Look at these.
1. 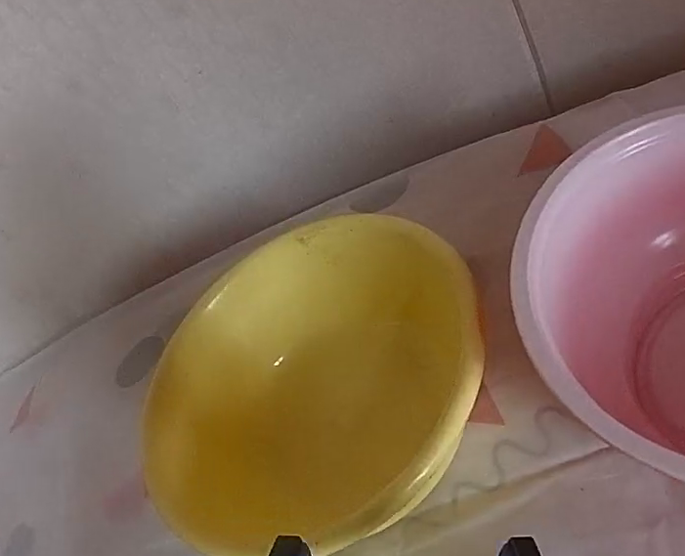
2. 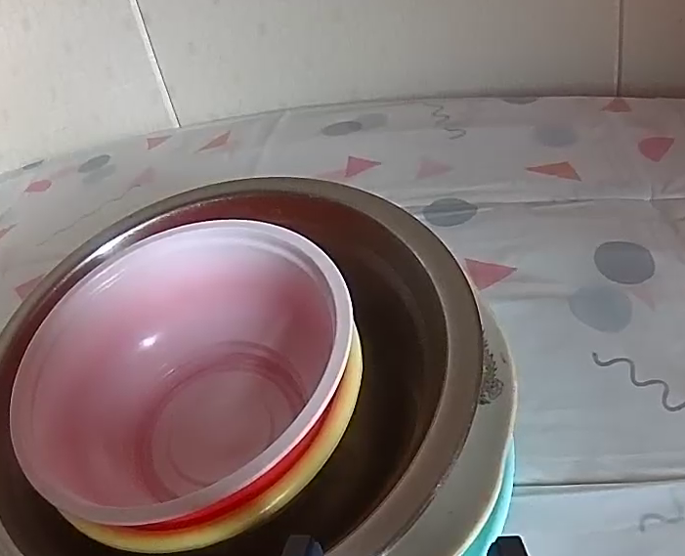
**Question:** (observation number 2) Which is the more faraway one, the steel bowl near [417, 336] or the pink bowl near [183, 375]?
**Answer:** pink bowl

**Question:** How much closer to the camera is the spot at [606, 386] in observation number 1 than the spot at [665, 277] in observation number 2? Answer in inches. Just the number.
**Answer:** 4.6

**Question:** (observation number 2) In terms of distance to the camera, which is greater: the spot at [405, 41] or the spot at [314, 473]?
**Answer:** spot at [405, 41]

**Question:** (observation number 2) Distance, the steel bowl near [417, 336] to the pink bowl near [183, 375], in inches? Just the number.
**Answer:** 4.0

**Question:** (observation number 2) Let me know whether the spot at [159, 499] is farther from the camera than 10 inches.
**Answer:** No.

